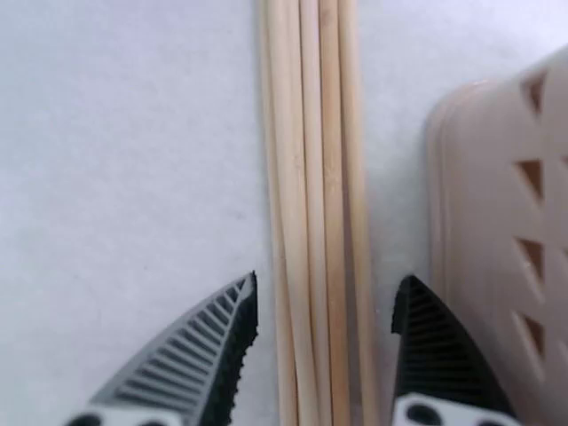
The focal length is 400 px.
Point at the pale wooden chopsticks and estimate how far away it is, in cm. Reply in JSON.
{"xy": [311, 133], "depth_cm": 12.9}
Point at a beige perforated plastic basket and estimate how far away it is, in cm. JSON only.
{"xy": [498, 221], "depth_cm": 9.7}
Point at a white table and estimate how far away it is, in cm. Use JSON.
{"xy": [114, 133], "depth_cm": 13.4}
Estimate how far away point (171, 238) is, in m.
0.14
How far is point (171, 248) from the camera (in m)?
0.14
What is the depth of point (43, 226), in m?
0.14
